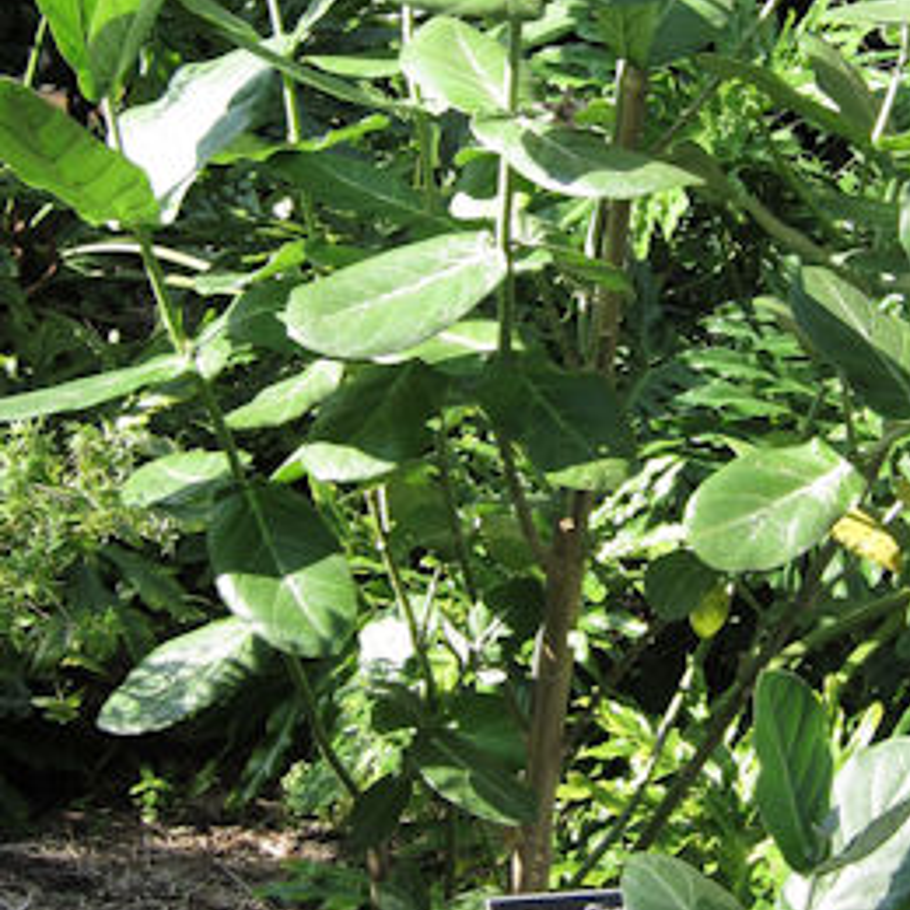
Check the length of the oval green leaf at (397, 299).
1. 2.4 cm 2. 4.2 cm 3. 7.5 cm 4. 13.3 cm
4
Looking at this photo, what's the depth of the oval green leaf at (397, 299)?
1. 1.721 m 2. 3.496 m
1
